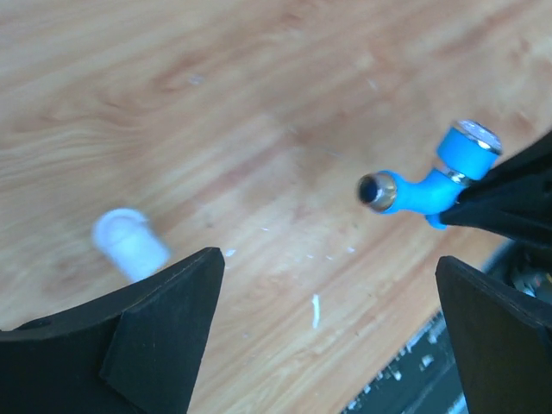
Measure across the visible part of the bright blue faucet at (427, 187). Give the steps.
Actual size ≈ 8.7 cm
Endpoints: (385, 213), (500, 144)
Apparent size = √((500 - 385)² + (213 - 144)²) = 134 px
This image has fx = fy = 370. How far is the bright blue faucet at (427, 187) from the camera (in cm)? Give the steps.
Distance = focal length × actual size / apparent size = 370 × 8.7 / 134 = 24.0 cm
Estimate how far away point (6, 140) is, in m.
0.258
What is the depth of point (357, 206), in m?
0.393
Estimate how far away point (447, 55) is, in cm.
44.4
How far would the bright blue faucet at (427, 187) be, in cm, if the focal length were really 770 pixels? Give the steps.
Distance = focal length × actual size / apparent size = 770 × 8.7 / 134 = 50.0 cm
